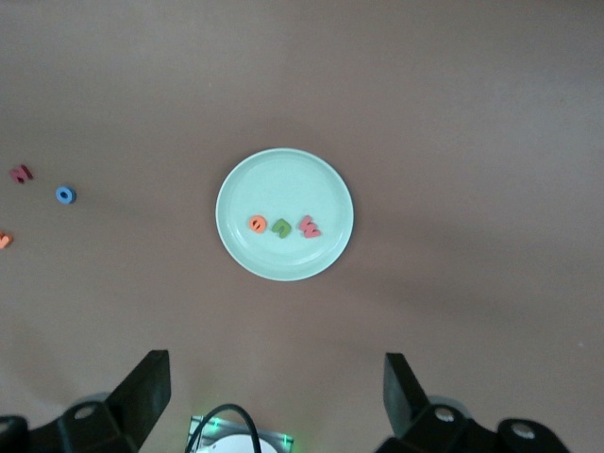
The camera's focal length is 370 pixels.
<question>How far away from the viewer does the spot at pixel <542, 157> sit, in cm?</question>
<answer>Measured from the camera, the spot at pixel <542, 157> is 51.4 cm away.</answer>
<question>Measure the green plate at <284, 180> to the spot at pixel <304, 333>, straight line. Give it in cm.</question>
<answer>The real-world distance between the green plate at <284, 180> and the spot at pixel <304, 333> is approximately 26.1 cm.</answer>
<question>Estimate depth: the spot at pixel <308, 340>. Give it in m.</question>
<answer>From where the picture was taken, the spot at pixel <308, 340> is about 0.617 m away.</answer>
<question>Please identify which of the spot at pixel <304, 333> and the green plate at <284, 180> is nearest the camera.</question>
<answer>Comparing the spot at pixel <304, 333> with the green plate at <284, 180>, the nearer to the camera is the green plate at <284, 180>.</answer>
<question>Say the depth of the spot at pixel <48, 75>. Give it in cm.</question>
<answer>The spot at pixel <48, 75> has a depth from the camera of 50.4 cm.</answer>
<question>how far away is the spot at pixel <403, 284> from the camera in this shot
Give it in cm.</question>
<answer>Looking through the camera, the spot at pixel <403, 284> is about 58.0 cm away.</answer>
